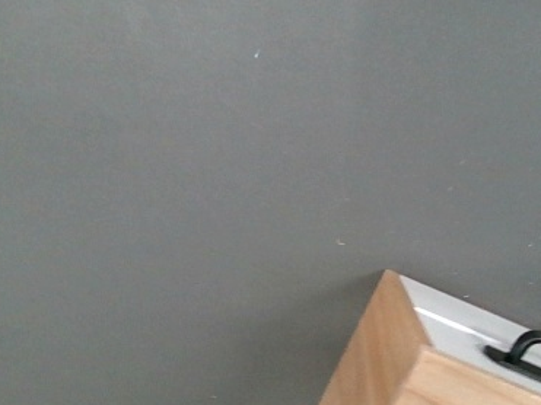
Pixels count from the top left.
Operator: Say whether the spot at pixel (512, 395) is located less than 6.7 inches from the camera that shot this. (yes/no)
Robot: No.
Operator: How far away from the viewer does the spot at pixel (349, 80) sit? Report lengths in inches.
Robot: About 22.1 inches.
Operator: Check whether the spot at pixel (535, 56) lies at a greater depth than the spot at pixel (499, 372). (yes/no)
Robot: Yes.
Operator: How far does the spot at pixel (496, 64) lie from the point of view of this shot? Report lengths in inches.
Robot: About 21.6 inches.
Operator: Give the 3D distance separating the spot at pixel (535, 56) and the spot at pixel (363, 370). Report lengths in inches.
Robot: About 13.6 inches.
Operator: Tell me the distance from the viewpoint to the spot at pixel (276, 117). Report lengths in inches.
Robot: About 22.6 inches.
